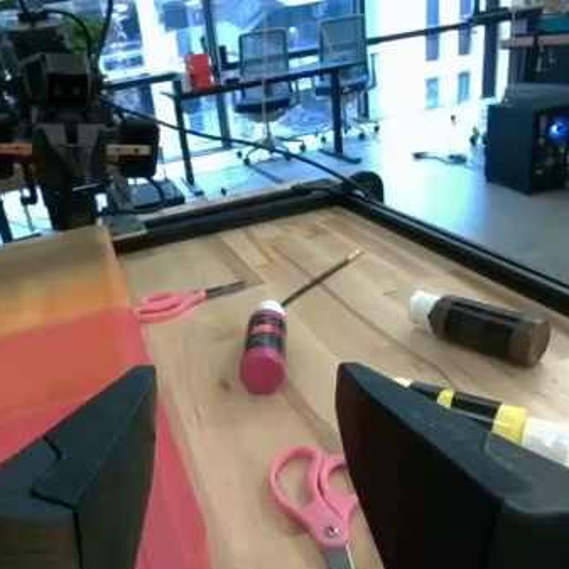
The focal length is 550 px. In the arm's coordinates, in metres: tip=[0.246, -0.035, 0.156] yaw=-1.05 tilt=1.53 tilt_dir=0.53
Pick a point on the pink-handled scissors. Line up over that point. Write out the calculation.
Pink-handled scissors: at (326, 514)
Where the gripper would land: below the picture
Error right in the picture ≈ 0.023 m
Error up in the picture ≈ 0.131 m
Picture right, in the arm's axes = (cos(yaw), sin(yaw)) = (cos(-1.05), sin(-1.05)) = (0.498, -0.867)
Picture up, in the arm's axes = (-sin(yaw), cos(yaw)) = (0.867, 0.498)
Move = error right * picture right + error up * picture up = 0.023 * (0.498, -0.867) + 0.131 * (0.867, 0.498) = (0.125, 0.045) m
New position = tip + move = (0.246, -0.035) + (0.125, 0.045) = (0.371, 0.010) m
Distance to move = sqrt(0.125^2 + 0.045^2) = 0.133 m
Lined up before the move (within 0.02 m)? 0.133 >= 0.02, so no
